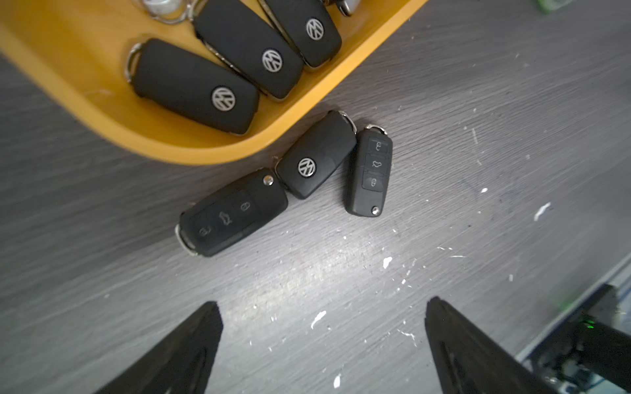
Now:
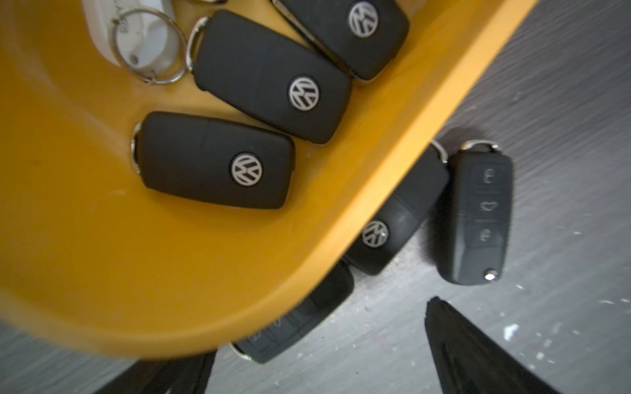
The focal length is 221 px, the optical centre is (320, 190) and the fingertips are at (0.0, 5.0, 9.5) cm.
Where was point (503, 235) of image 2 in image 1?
[384, 185]
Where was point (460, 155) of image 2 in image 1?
[364, 131]
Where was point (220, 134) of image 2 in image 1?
[207, 69]
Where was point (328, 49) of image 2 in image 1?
[291, 40]
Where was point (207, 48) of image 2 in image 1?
[207, 9]
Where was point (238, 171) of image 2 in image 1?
[217, 98]
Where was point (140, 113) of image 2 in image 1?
[138, 37]
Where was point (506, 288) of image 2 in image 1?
[386, 230]
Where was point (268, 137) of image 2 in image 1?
[243, 82]
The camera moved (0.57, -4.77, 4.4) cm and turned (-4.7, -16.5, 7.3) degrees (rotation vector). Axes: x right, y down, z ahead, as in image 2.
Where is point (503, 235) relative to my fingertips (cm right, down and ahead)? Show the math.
Same point in image 1: (384, 185)
Lens distortion: small
With the camera's turn undone = (384, 185) rotated by (4.7, 16.5, -7.3) degrees = (460, 151)
Parallax in y = 151 - 235 = -84 px
Pixels from centre = 151 - 190 = -39 px
Depth = (focal length × move down - pixels from centre × move ahead) / parallax = (221 × (-4.77) - (-39) × 4.4) / (-84) = (-1054.17 - (-171.6)) / (-84) = -882.57 / (-84) = 10.5 cm
Right of the camera = (x - centre x) × depth / focal length = (503 - 320) × 10.5 / 221 = 8.7 cm
Down from the camera = (y - centre y) × depth / focal length = (235 - 190) × 10.5 / 221 = 2.1 cm
From the fingertips = (right, down, depth) - fingertips = (8.7, 2.1, 10.5) - (0.0, 5.0, 9.5) = (8.7, -2.9, 1.0) cm
Would the fingertips close on that exact spot? no
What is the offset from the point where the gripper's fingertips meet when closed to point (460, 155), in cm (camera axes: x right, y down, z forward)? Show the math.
Same point in image 1: (364, 131)
Lens distortion: small, but non-square pixels can throw off triangulation
Estimated depth ≈ 10.5 cm
Right of the camera = (x - centre x) × depth / focal length = (460 - 320) × 10.5 / 221 = 6.7 cm
Down from the camera = (y - centre y) × depth / focal length = (155 - 190) × 10.5 / 221 = -1.7 cm
From the fingertips = (right, down, depth) - fingertips = (6.7, -1.7, 10.5) - (0.0, 5.0, 9.5) = (6.7, -6.7, 1.0) cm
Would the fingertips close on that exact spot? no
